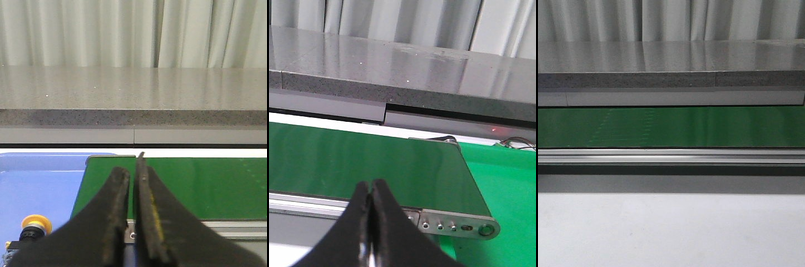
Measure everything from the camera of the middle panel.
required lateral move for the green tray @ (515, 188): right
the green tray @ (515, 188) distance along gripper axis (inches): 11.5
